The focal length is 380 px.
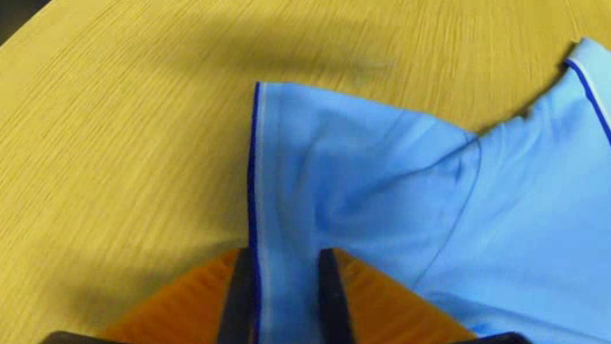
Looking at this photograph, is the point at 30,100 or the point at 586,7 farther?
the point at 586,7

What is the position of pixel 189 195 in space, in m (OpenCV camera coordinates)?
(-0.050, 0.013, 0.159)

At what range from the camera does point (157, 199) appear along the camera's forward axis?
15.6 cm

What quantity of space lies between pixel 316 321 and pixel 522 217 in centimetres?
11.5

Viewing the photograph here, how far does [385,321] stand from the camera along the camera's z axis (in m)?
0.099

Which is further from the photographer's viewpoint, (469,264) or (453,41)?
(453,41)

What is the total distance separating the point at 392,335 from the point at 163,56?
0.192m

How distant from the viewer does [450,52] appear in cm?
20.3

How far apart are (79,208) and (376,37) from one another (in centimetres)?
19.4

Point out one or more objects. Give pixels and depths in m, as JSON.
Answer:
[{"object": "yellow wood-grain table", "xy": [106, 114], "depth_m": 0.172}, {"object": "light blue shirt", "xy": [536, 219], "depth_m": 0.166}]

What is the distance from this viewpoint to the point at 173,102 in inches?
7.01

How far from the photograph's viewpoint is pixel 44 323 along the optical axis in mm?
124

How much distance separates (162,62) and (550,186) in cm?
23.1

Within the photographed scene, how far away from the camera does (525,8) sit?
22.9cm

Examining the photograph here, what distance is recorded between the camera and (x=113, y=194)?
154mm

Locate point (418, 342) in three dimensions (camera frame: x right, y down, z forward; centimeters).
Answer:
(3.0, 5.3, 8.7)

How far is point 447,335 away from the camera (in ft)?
0.290

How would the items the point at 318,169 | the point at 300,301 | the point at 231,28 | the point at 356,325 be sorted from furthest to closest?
the point at 231,28
the point at 318,169
the point at 300,301
the point at 356,325
